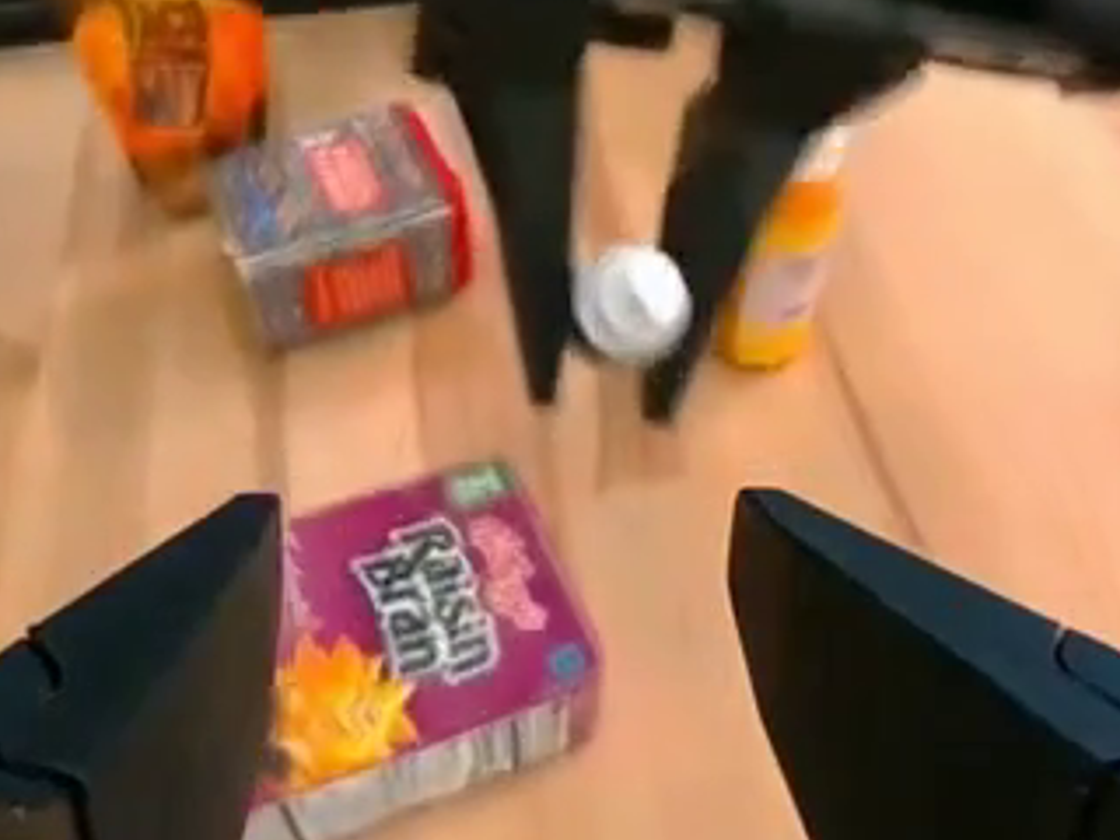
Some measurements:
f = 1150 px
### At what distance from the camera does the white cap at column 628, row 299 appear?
18.5 centimeters

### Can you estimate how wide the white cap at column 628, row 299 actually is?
1.8 centimeters

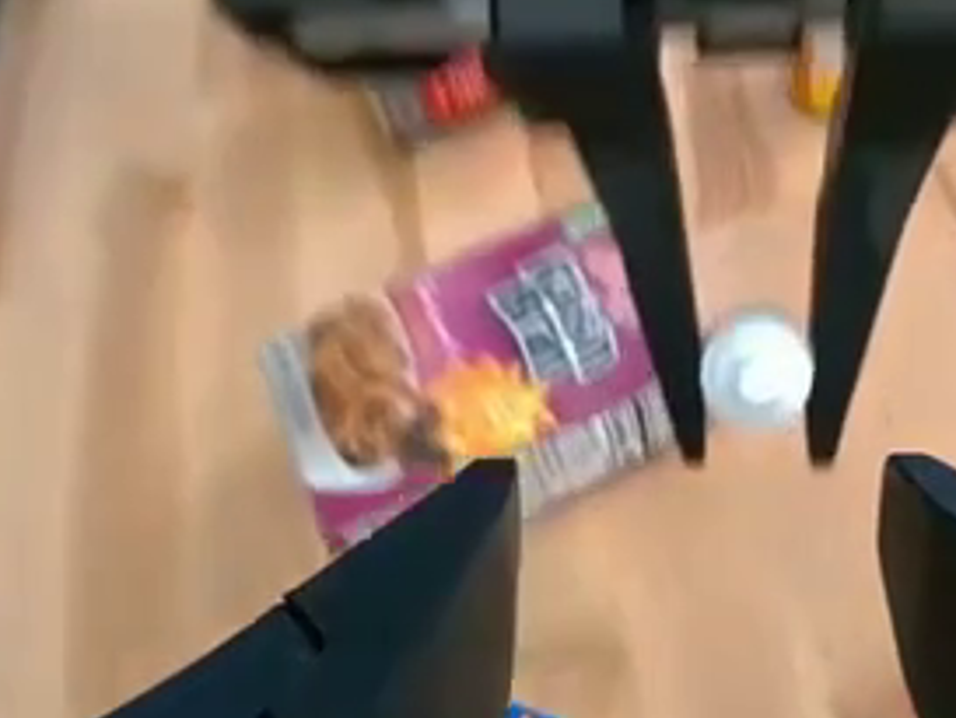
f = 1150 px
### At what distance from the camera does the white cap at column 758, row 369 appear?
16.9 centimeters

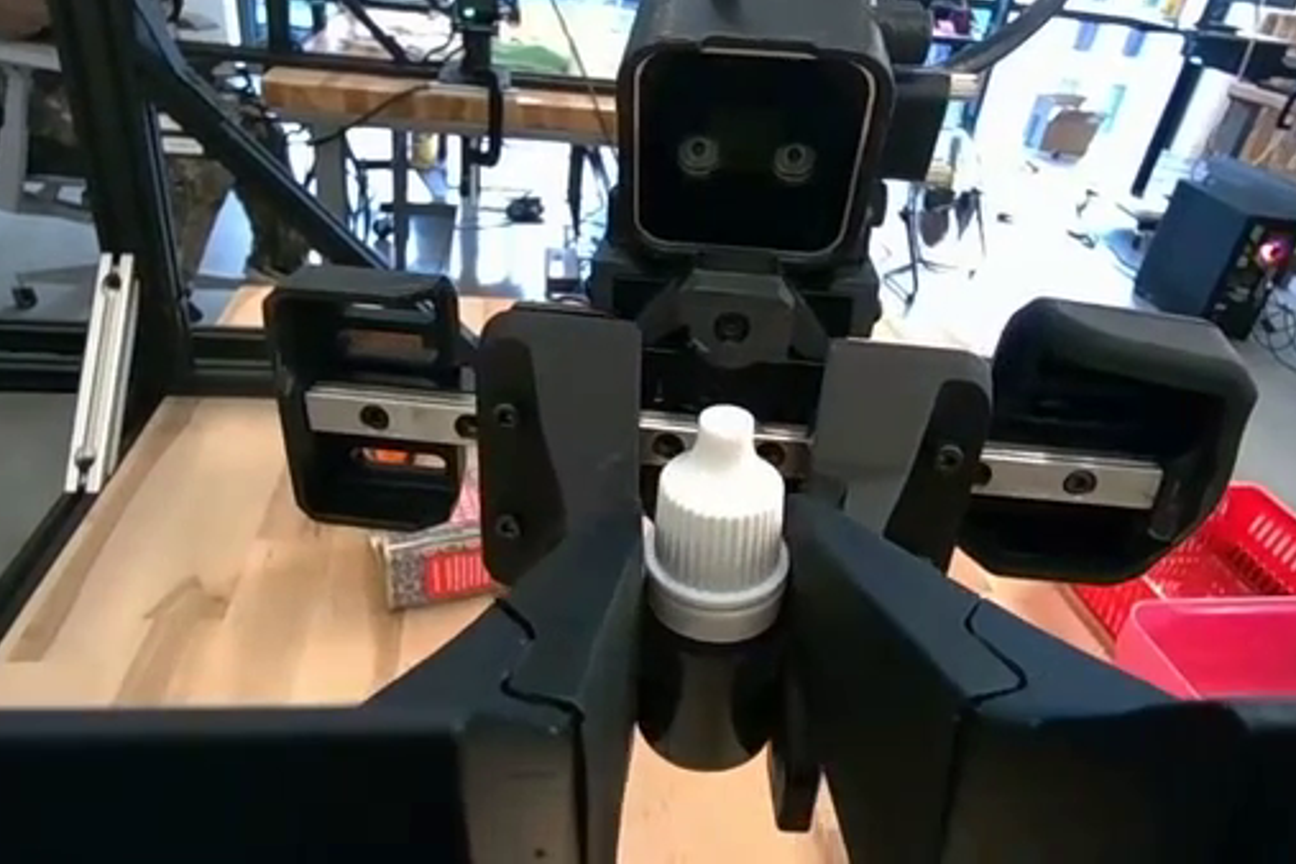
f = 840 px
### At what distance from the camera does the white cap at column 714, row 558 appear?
9.3 centimeters

